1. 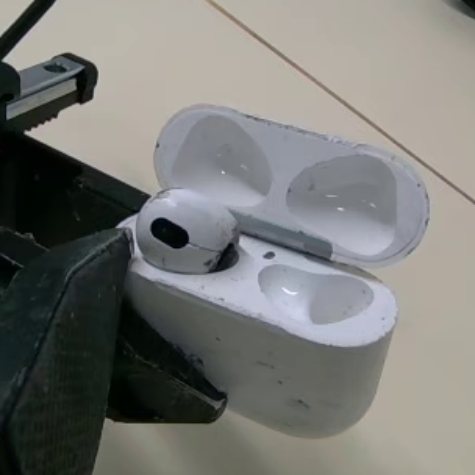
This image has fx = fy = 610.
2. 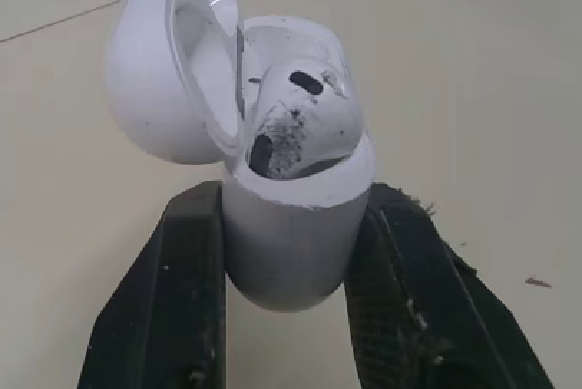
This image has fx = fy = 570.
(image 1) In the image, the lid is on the right.
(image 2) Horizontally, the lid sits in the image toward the left.
